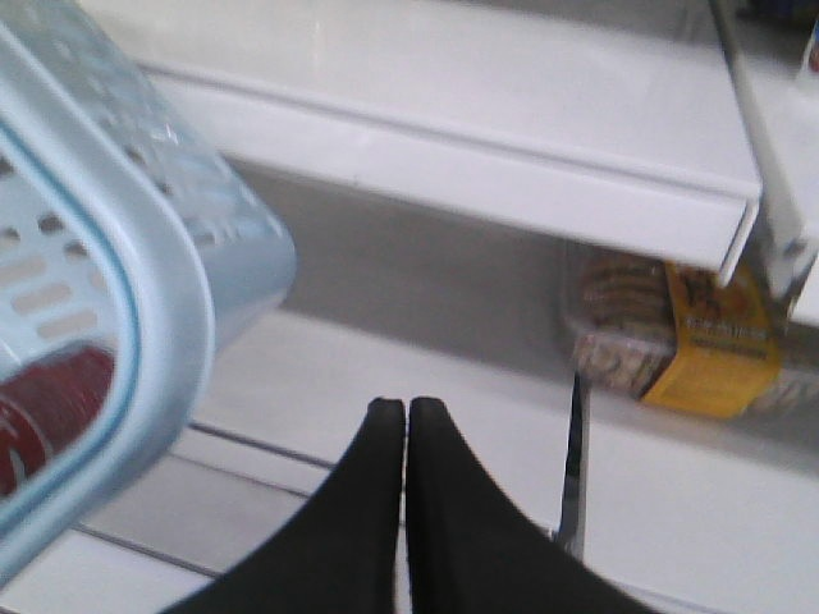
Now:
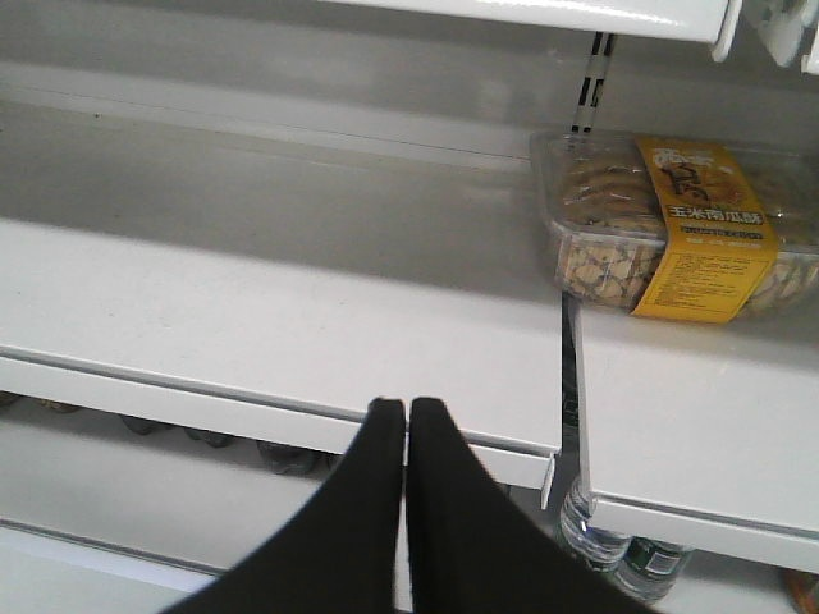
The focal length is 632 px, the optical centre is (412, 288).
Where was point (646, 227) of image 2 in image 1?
[658, 333]
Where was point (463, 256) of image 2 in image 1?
[488, 325]
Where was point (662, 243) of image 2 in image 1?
[672, 350]
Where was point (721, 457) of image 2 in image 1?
[704, 555]
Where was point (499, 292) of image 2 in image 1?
[518, 366]
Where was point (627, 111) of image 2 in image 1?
hidden
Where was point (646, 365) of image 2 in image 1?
[647, 455]
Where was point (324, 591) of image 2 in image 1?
on the gripper
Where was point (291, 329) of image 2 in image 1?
[325, 386]
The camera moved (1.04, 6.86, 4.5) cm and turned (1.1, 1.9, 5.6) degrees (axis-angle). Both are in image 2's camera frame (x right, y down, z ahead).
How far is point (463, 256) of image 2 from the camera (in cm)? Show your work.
Match in image 1: (488, 325)
Lens distortion: small
With the camera's turn undone = (488, 325) rotated by (-1.1, -1.9, -5.6) degrees = (471, 330)
Disparity in y = 330 - 256 = 74 px
Pixels from centre = 330 - 288 = 42 px
Depth = (focal length · move down - pixels from centre · move ahead) / disparity = (632 · 6.86 - 42 · 4.5) / 74 = (4335.52 - 189) / 74 = 4146.52 / 74 = 56.0 cm
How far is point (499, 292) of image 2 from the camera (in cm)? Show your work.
Match in image 1: (518, 366)
Lens distortion: small
With the camera's turn undone = (518, 366) rotated by (-1.1, -1.9, -5.6) degrees = (504, 368)
Disparity in y = 368 - 292 = 76 px
Pixels from centre = 368 - 288 = 80 px
Depth = (focal length · move down - pixels from centre · move ahead) / disparity = (632 · 6.86 - 80 · 4.5) / 76 = (4335.52 - 360) / 76 = 3975.52 / 76 = 52.3 cm
